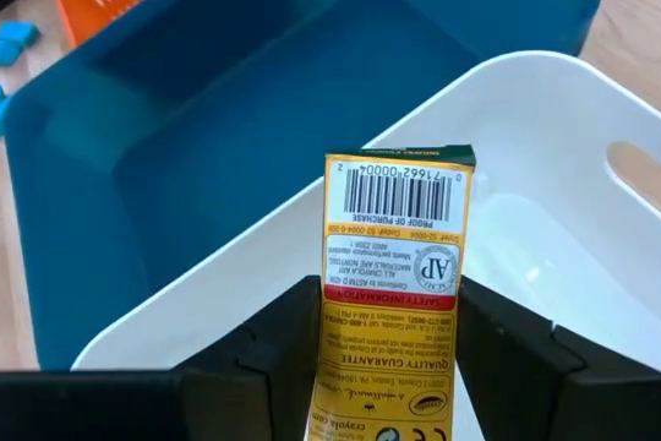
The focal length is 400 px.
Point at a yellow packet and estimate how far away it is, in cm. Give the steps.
Location: (393, 265)
Opposite edges: (322, 289), (457, 297)
Apparent size = sqrt((457 - 322)^2 + (297 - 289)^2) = 135 px
True size: about 3.2 cm
Depth = focal length * true size / apparent size = 400 * 3.2 / 135 = 9.5 cm
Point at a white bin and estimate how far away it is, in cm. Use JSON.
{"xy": [637, 320], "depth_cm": 15.6}
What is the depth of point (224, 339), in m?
0.07
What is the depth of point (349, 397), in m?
0.09
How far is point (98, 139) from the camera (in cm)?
26.2
